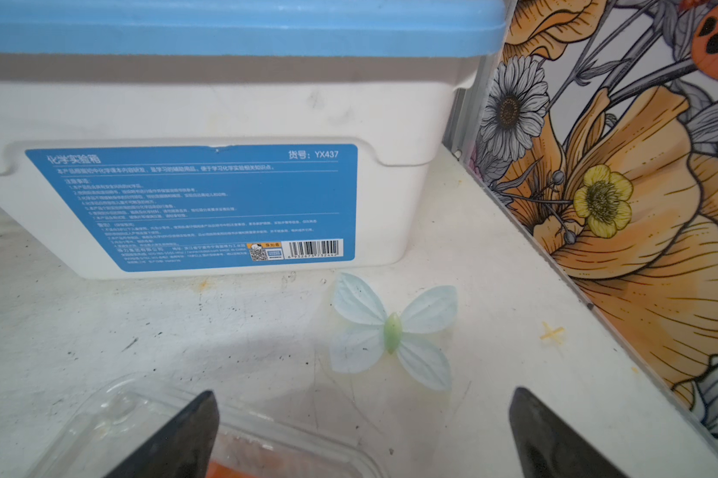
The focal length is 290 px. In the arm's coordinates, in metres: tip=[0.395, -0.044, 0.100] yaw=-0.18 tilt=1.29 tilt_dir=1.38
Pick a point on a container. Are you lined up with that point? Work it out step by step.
Container: at (203, 120)
Where the gripper would land if it went straight down: (359, 473)
Error right in the image: about -0.086 m
Error up in the image: about 0.115 m
Image right, in the arm's axes = (cos(yaw), sin(yaw)) = (cos(-0.18), sin(-0.18)) = (0.984, -0.179)
Image up, in the arm's axes = (-sin(yaw), cos(yaw)) = (0.179, 0.984)
Move = error right * image right + error up * image up = -0.086 * (0.984, -0.179) + 0.115 * (0.179, 0.984) = (-0.064, 0.129) m
Target = tip + move = (0.395, -0.044) + (-0.064, 0.129) = (0.331, 0.085) m
Distance to move = sqrt((-0.064)^2 + 0.129^2) = 0.144 m
Lined up (within 0.02 m)? 0.144 >= 0.02, so no
